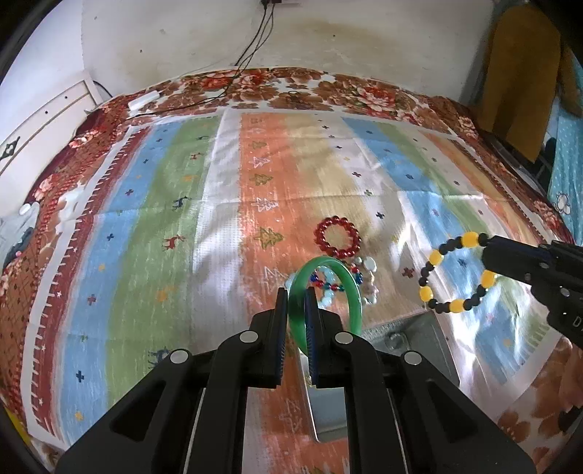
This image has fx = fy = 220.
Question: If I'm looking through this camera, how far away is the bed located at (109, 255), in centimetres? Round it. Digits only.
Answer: 26

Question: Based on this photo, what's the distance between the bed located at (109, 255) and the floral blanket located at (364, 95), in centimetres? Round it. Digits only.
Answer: 100

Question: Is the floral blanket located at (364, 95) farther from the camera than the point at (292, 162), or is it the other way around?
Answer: floral blanket located at (364, 95)

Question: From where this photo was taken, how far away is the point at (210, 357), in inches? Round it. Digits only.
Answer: 3

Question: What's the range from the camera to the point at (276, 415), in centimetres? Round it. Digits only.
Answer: 17

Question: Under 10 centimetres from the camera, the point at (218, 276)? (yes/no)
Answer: No.

